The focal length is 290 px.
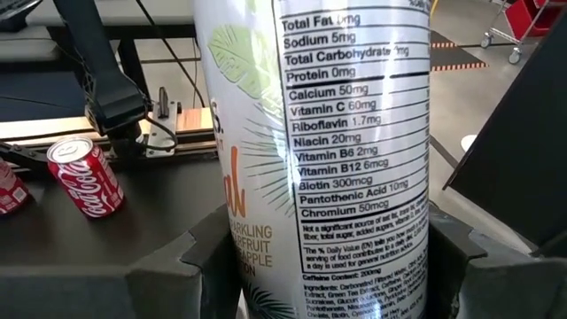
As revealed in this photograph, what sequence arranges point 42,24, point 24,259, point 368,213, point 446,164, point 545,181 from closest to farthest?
1. point 368,213
2. point 24,259
3. point 42,24
4. point 545,181
5. point 446,164

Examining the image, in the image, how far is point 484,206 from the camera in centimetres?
160.7

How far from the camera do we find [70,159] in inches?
14.83

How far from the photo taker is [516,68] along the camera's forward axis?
10.474 feet

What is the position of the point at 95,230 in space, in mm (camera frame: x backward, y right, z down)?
(-443, -299, 106)

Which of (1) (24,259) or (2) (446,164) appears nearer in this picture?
(1) (24,259)

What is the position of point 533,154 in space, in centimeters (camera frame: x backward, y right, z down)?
(-132.0, 114.2, -3.6)

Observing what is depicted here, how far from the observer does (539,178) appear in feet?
4.388

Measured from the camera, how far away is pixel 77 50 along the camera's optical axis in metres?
0.401

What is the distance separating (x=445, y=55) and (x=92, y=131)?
371.3 centimetres

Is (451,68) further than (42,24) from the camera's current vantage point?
Yes

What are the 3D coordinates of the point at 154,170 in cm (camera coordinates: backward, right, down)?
(-54.2, -25.2, 1.5)

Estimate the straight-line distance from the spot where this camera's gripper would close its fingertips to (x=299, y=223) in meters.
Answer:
0.048

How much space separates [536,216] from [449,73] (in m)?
2.023

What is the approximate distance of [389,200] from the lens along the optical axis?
0.202 ft

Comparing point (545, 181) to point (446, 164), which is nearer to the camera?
point (545, 181)

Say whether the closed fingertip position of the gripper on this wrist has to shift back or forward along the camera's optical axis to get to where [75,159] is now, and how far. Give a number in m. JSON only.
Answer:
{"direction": "forward", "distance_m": 0.268}

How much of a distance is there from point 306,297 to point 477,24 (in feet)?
17.677

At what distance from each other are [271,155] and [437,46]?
163.56 inches

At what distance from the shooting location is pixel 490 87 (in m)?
2.819

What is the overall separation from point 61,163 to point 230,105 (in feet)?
1.386

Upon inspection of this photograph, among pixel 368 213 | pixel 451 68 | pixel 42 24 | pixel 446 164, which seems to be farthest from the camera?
pixel 451 68

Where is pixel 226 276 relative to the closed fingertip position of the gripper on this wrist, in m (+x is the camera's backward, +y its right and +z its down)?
(0.033, -0.027, 0.012)

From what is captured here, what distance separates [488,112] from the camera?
2.455 metres

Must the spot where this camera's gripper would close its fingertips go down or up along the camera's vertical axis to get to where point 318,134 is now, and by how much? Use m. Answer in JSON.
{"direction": "up", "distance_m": 0.024}

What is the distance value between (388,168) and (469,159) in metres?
1.811

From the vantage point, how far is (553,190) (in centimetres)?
131.2
